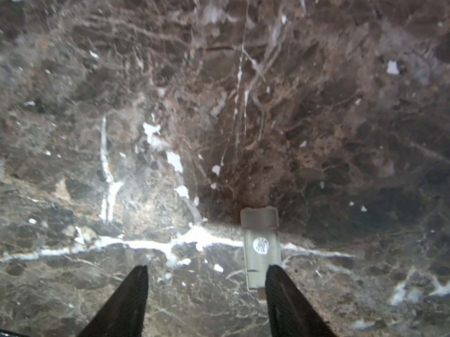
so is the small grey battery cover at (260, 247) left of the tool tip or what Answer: no
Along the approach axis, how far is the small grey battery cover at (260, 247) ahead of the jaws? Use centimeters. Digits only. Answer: 3.7
